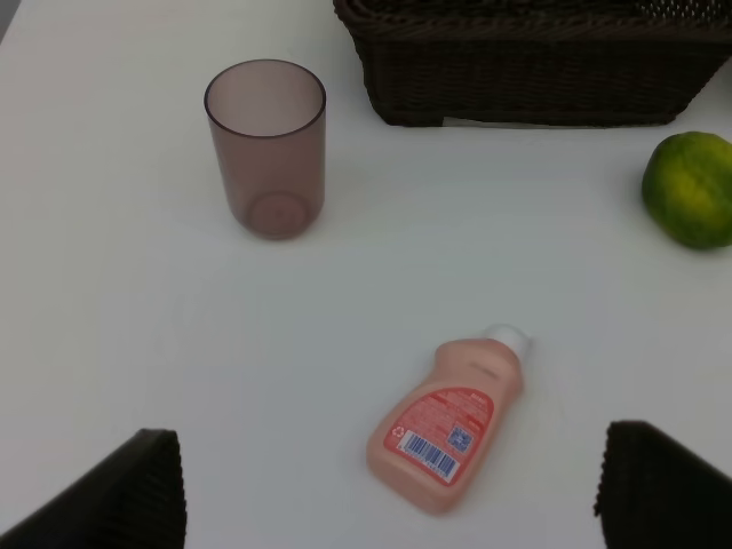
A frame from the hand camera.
A point further along the ray from the green-yellow fruit at (x=687, y=180) past the translucent mauve cup lies on which side of the translucent mauve cup, right or left? left
If the green-yellow fruit at (x=687, y=180) got shoved toward the translucent mauve cup, would it move to the right from the camera's view? no
After a quarter turn clockwise of the image, which of the pink bottle at (x=428, y=448) or the translucent mauve cup lies closer to the left edge? the pink bottle
